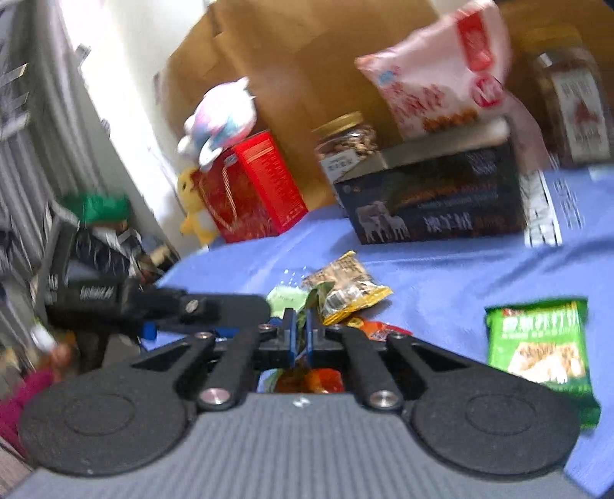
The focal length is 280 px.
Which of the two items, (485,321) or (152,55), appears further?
(152,55)

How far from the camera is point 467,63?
25.7 cm

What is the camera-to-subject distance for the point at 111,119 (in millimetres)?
750

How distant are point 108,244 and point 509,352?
0.297 metres

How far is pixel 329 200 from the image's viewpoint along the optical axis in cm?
59.8

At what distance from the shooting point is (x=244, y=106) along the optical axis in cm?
51.8

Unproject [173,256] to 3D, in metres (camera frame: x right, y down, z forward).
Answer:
(-0.422, 0.034, 0.898)

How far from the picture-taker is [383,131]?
1.469ft

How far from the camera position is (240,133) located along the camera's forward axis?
0.522 meters

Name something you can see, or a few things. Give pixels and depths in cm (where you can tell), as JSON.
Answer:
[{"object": "orange-red packet", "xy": [380, 331]}, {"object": "separate green snack pack", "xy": [541, 345]}, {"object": "red carton", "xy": [249, 188], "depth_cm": 53.4}]

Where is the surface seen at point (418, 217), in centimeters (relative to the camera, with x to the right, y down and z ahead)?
(12.0, -2.9, 27.0)

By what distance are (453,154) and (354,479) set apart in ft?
0.792

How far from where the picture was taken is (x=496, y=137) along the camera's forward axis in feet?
0.614

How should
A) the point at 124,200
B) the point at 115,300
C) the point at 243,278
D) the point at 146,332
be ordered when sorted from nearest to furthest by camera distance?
the point at 115,300, the point at 146,332, the point at 243,278, the point at 124,200

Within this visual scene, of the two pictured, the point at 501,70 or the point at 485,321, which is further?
the point at 501,70

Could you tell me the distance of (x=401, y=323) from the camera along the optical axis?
0.193 metres

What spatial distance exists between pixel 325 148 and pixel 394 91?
142 millimetres

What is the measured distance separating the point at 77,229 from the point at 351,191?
0.900 ft
